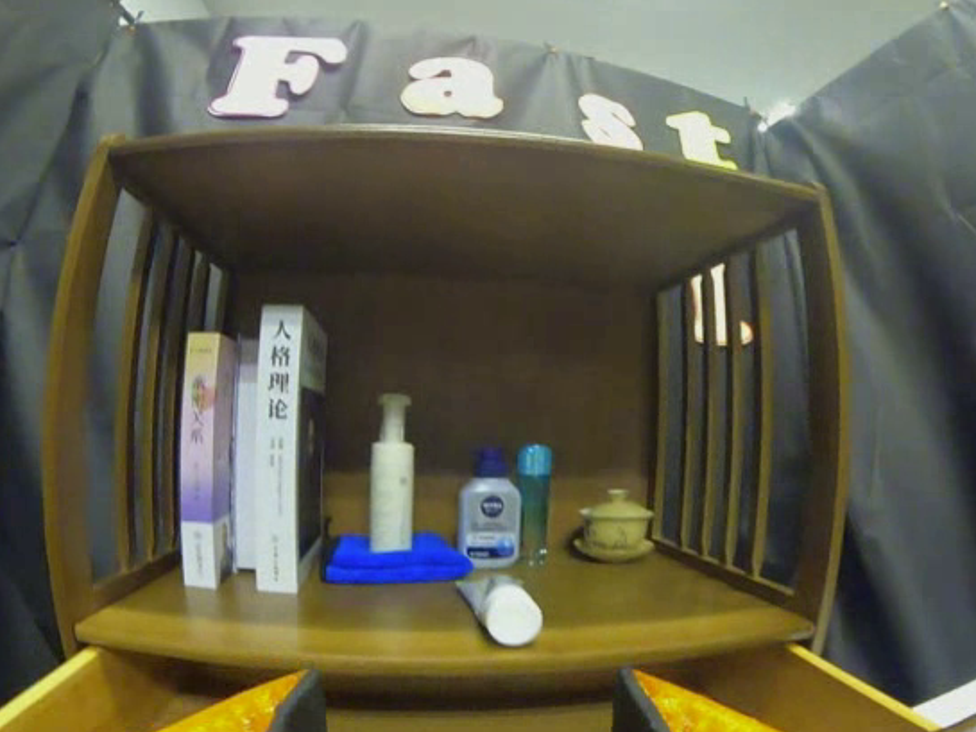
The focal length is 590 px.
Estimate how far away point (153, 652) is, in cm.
31.6
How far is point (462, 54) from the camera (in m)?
1.10
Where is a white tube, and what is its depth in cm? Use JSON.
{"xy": [505, 607], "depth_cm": 36.3}
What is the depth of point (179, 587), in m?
0.43
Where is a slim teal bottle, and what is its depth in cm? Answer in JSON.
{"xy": [536, 450], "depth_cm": 60.7}
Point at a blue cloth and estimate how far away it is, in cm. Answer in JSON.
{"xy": [425, 562], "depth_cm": 53.0}
